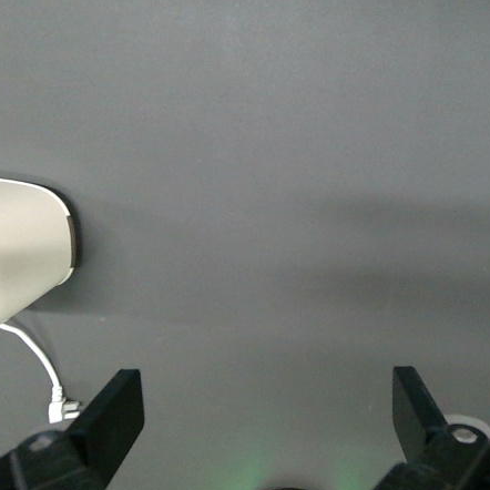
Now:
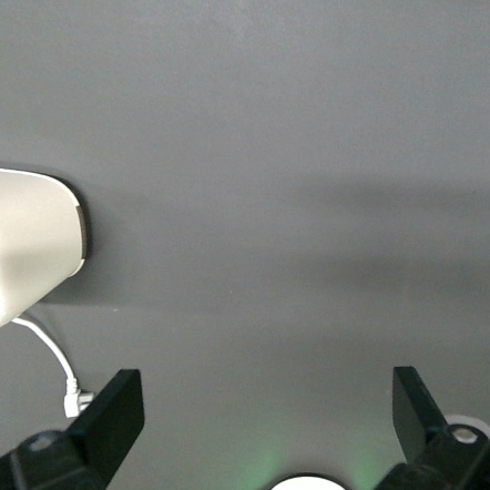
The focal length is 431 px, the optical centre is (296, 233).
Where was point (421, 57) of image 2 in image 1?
[404, 79]
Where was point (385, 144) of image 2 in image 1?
[368, 162]
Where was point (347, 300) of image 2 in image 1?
[331, 315]
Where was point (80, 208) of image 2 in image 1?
[71, 218]
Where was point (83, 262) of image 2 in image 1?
[72, 271]
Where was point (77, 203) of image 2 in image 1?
[67, 213]
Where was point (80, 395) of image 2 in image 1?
[65, 403]
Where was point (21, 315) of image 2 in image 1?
[8, 321]
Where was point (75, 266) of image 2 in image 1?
[64, 275]
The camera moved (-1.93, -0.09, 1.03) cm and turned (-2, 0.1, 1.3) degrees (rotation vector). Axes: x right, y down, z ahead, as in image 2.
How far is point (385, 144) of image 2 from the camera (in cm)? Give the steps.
Match in image 1: (368, 162)
Lens distortion: small
Without the rotation = (368, 162) rotated by (2, -0.1, -1.3) degrees = (366, 145)
Disparity in x = 366 - 385 = -19 px
Pixels from centre = 366 - 296 = 70 px
Depth = (focal length × move right - pixels from centre × move ahead) / disparity = (431 × (-1.93) - 70 × 1.03) / (-19) = (-831.83 - 72.1) / (-19) = -903.93 / (-19) = 47.6 cm
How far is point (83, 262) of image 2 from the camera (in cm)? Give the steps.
Match in image 1: (72, 271)
Lens distortion: small
Without the rotation = (72, 271) rotated by (2, -0.1, -1.3) degrees = (72, 261)
Disparity in x = 72 - 83 = -11 px
Pixels from centre = 72 - 296 = -224 px
Depth = (focal length × move right - pixels from centre × move ahead) / disparity = (431 × (-1.93) - (-224) × 1.03) / (-11) = (-831.83 - (-230.72)) / (-11) = -601.11 / (-11) = 54.6 cm
